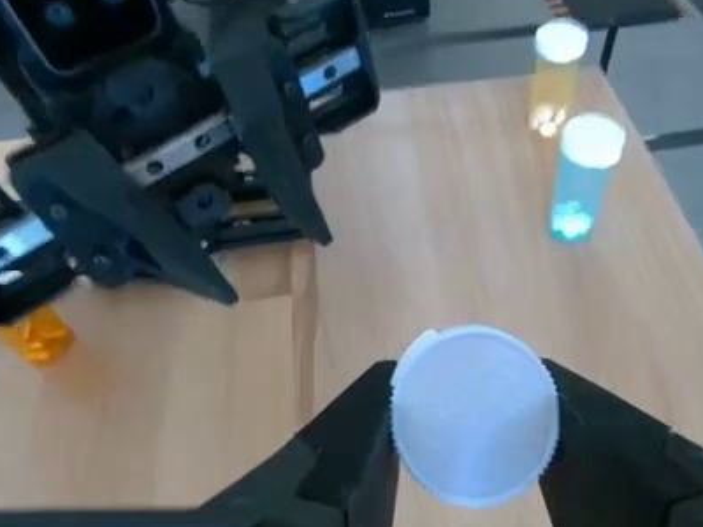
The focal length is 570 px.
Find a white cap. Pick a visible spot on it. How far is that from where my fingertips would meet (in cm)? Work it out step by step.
Where the fingertips would meet: pixel (463, 381), depth ≈ 10.9 cm
White cap: pixel (475, 411), depth ≈ 8.4 cm
Ahead = object depth − fingertip depth = 8.4 − 10.9 = -2.5 cm
Right of the fingertips ≈ -0.1 cm
Down from the fingertips ≈ 0.0 cm
Total distance = √(ahead² + right² + down²) = √((-2.5)² + (-0.1)² + 0.0²) = 2.5 cm
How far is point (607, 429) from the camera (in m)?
0.075
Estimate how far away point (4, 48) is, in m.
0.194
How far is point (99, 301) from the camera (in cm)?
46.6
